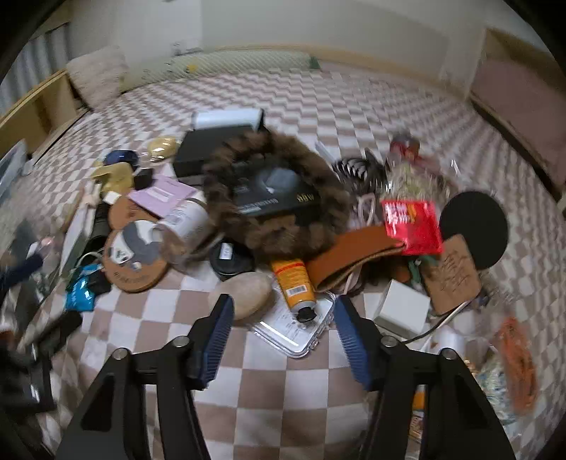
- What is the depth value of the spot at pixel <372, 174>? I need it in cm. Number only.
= 23.0
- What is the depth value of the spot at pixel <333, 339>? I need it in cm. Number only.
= 18.8
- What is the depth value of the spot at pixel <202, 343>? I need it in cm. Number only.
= 7.5
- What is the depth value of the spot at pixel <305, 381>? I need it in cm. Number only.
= 16.3
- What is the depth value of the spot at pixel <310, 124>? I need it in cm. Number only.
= 40.0
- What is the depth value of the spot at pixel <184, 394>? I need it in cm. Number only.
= 4.9
